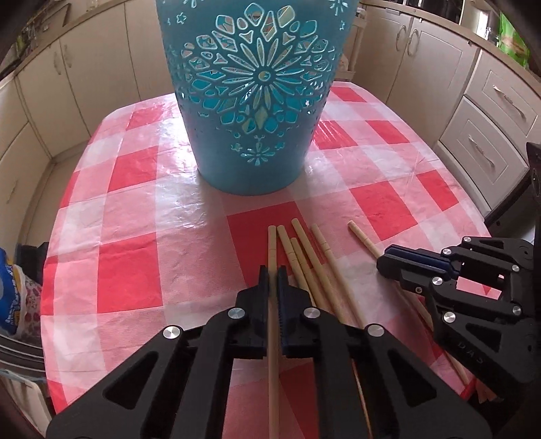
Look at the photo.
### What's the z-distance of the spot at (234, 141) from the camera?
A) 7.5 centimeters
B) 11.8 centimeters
B

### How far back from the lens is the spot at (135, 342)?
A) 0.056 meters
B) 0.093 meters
B

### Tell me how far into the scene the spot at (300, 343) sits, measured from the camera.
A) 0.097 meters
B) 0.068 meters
B

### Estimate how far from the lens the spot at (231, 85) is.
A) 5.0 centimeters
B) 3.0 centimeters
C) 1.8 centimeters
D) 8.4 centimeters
D

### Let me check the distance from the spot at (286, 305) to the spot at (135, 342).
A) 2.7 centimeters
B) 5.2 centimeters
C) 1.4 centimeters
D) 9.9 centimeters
D

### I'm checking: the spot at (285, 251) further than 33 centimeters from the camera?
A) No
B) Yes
A

